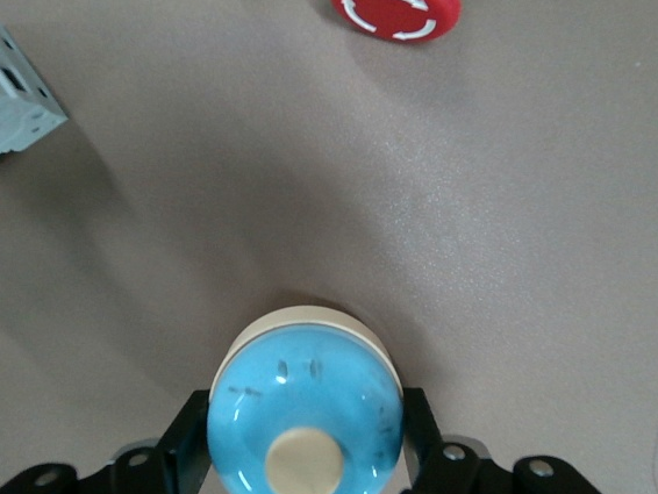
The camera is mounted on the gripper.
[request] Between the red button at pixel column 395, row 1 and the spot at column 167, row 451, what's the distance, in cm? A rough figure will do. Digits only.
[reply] 14
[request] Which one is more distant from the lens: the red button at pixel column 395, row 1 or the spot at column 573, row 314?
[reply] spot at column 573, row 314
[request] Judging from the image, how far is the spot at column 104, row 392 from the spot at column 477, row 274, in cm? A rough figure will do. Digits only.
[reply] 14
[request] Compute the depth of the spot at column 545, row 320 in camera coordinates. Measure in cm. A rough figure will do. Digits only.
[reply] 16
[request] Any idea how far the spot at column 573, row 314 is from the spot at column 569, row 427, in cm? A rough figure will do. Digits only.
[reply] 4
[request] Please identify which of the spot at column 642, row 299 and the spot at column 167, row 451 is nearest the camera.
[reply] spot at column 167, row 451
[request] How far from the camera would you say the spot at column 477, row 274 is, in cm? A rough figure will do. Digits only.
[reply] 16
